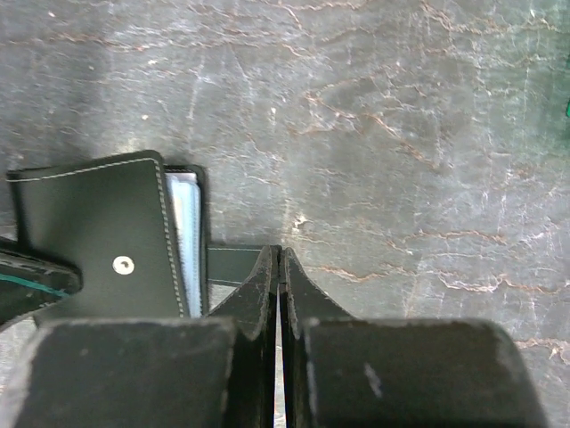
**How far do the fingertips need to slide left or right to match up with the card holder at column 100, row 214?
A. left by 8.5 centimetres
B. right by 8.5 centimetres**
A.

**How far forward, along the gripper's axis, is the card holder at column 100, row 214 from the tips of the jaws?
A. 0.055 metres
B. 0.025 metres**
B.

